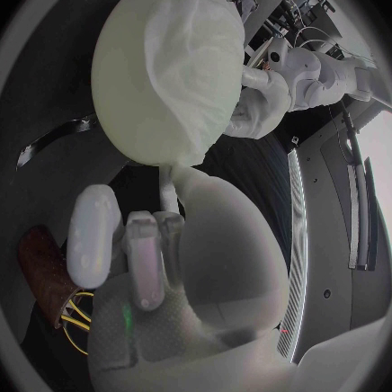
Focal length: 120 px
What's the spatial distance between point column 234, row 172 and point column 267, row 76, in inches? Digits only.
37.4
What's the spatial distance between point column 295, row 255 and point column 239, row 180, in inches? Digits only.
39.5
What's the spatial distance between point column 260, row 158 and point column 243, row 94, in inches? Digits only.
55.2
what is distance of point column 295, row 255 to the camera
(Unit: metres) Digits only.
1.062
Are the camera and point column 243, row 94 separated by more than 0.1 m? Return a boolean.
true
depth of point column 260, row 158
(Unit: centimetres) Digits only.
139.8
